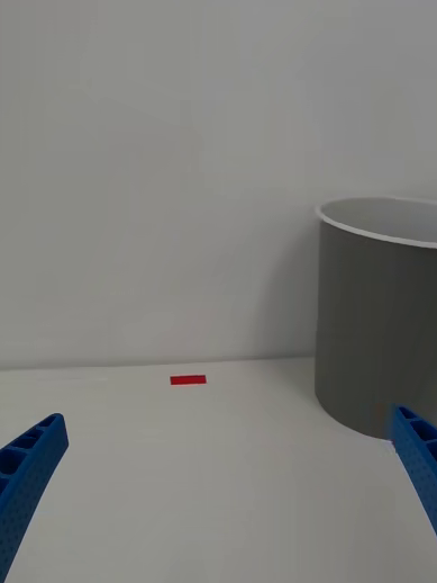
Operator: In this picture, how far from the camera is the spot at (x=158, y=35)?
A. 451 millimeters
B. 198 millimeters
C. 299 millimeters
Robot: A. 451 millimeters
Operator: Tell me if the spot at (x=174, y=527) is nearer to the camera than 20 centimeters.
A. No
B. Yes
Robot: A. No
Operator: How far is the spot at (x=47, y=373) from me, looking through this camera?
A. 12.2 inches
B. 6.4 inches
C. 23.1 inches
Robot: C. 23.1 inches
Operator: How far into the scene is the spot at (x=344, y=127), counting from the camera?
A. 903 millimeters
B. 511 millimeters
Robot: B. 511 millimeters
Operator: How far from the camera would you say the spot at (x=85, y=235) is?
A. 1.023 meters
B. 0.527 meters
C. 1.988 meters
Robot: B. 0.527 meters
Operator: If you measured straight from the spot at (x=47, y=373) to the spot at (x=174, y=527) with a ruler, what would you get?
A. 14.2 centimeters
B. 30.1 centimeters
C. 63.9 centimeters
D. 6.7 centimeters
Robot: B. 30.1 centimeters
